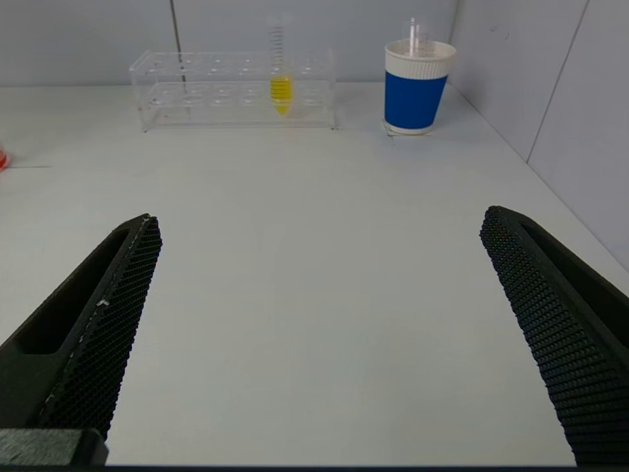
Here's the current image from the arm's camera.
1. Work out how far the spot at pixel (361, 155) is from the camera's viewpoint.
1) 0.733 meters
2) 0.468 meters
2
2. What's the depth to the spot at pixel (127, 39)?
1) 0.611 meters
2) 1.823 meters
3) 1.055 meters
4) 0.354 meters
1
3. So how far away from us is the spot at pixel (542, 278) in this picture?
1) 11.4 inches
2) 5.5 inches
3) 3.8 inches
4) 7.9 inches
3
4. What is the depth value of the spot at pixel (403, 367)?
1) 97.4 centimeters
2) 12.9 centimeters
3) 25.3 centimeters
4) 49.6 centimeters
3
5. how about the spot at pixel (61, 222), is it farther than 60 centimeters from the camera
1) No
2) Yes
1
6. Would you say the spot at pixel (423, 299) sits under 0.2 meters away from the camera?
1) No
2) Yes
1
